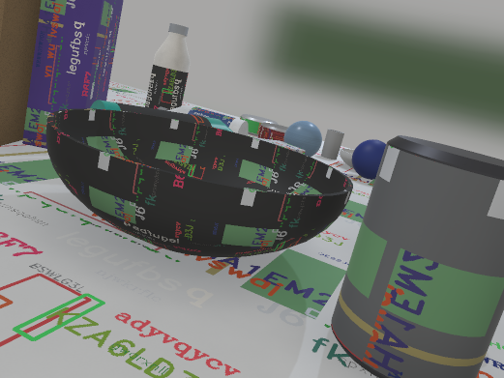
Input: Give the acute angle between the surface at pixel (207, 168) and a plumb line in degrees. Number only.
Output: 44
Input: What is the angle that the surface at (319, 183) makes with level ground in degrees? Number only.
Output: 76
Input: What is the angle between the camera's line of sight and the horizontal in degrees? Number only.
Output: 14
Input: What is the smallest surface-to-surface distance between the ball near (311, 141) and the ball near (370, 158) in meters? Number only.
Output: 0.06
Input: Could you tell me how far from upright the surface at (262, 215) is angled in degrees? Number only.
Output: 12
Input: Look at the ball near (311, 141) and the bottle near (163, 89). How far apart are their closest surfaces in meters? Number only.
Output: 0.19
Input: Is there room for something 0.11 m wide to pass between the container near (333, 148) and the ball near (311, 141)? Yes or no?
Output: No.
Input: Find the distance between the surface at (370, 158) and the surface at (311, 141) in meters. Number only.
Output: 0.10
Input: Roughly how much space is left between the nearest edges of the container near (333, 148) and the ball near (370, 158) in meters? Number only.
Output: 0.10
